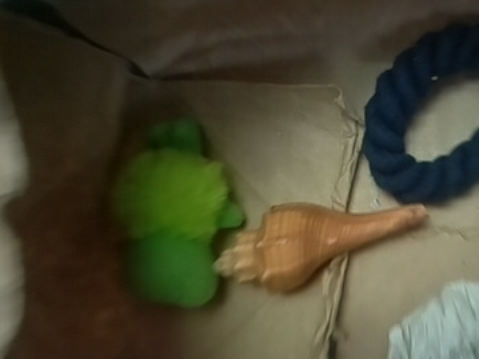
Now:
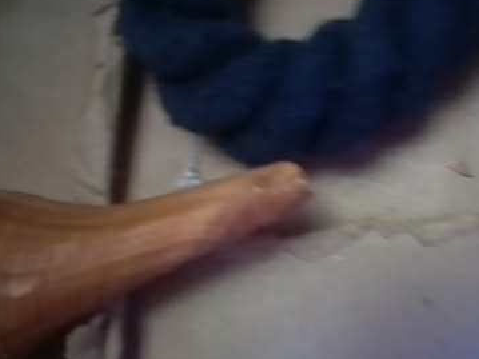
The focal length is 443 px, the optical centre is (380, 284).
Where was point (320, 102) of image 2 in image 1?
[434, 187]
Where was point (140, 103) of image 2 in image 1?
[357, 171]
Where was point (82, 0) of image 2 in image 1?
[337, 126]
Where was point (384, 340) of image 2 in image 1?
[445, 276]
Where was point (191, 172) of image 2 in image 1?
[375, 201]
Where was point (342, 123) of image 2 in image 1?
[440, 194]
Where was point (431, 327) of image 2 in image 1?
[464, 272]
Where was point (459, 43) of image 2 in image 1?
out of view
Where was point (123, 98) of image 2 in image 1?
[352, 169]
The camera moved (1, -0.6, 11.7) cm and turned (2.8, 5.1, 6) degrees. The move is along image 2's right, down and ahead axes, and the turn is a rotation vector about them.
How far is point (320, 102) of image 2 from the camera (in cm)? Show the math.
In image 1: (434, 187)
Lens distortion: small
With the camera's turn undone = (434, 187) rotated by (-2.8, -5.1, -6) degrees = (385, 207)
Parallax in y = 207 - 102 = 105 px
Pixels from centre = 207 - 284 = -77 px
Depth = (focal length × move down - pixels from centre × move ahead) / parallax = (443 × (-0.6) - (-77) × 11.7) / 105 = (-265.8 - (-900.9)) / 105 = 635.1 / 105 = 6.0 cm
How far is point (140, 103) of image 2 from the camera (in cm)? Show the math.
In image 1: (357, 171)
Lens distortion: too large to triangulate
Estimated depth ≈ 7.3 cm
